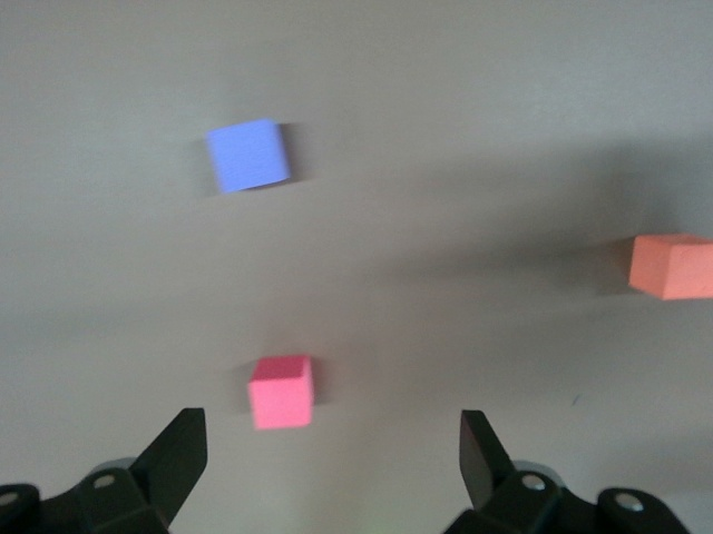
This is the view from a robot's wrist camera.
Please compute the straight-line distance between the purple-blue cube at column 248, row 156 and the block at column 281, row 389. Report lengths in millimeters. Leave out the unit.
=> 256
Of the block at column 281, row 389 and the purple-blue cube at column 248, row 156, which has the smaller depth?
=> purple-blue cube
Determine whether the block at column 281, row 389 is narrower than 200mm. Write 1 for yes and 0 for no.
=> 1
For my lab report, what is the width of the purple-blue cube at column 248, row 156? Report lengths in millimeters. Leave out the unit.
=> 71
